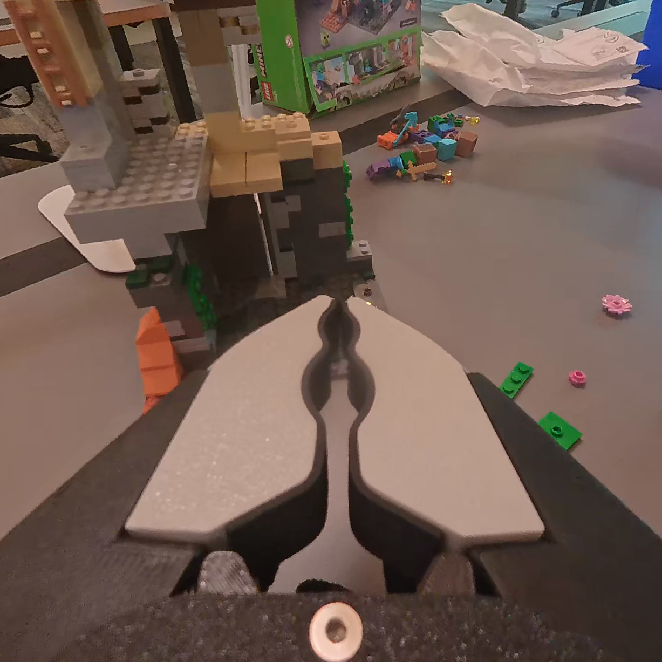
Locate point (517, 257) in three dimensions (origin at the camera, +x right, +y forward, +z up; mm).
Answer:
(126, 286, 50)

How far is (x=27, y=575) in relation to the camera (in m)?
0.06

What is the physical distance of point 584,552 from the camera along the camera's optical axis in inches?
2.38

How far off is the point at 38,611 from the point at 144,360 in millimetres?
167

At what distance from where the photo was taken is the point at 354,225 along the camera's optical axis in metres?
0.33

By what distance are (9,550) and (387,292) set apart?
0.23m

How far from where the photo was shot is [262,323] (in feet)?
0.81

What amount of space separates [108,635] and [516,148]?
0.46m

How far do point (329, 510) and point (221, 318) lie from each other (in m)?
0.13

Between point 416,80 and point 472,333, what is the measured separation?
18.00 inches

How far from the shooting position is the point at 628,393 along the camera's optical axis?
205 mm

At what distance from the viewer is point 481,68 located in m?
0.51

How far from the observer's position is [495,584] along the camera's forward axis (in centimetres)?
5.7

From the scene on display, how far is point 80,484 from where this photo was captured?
7.0 cm

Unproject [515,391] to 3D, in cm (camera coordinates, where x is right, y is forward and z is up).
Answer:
(9.0, 20.7, -2.9)

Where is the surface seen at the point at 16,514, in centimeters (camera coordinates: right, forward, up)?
(-12.9, 18.4, -7.5)

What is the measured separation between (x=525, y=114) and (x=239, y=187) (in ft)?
1.34

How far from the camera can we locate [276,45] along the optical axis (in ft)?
1.52
